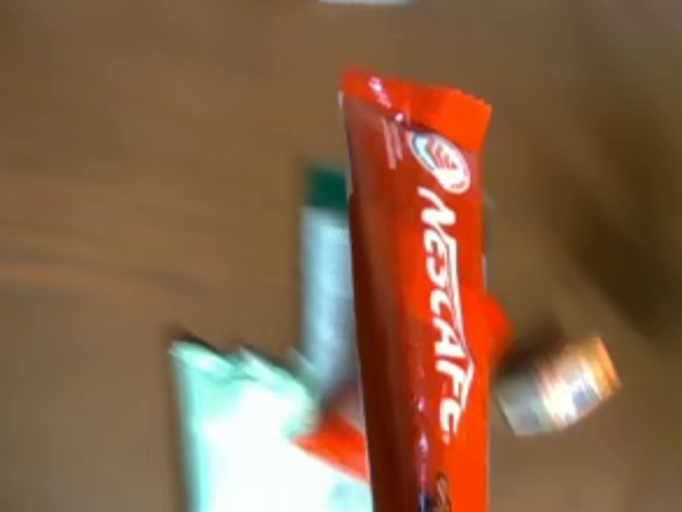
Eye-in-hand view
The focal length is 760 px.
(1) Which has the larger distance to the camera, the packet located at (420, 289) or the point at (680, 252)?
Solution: The point at (680, 252).
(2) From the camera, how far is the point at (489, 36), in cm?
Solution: 61.6 cm.
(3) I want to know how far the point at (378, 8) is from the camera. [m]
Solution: 0.560 m.
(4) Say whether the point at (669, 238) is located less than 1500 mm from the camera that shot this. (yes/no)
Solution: Yes.
